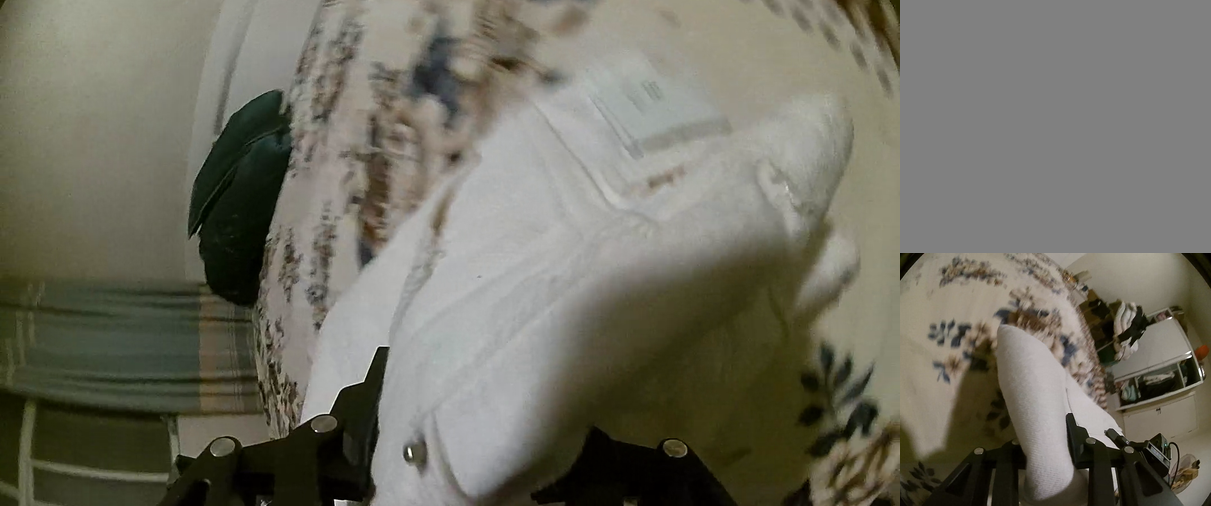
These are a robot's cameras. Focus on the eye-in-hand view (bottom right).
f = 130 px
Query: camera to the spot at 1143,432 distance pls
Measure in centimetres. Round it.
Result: 225 cm
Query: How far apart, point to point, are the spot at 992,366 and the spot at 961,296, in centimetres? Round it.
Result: 18 cm
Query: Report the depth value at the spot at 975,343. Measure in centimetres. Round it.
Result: 19 cm
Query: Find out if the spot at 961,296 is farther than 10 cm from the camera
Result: Yes
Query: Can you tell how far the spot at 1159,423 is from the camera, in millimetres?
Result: 2049 mm
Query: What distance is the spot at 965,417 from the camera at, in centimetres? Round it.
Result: 14 cm
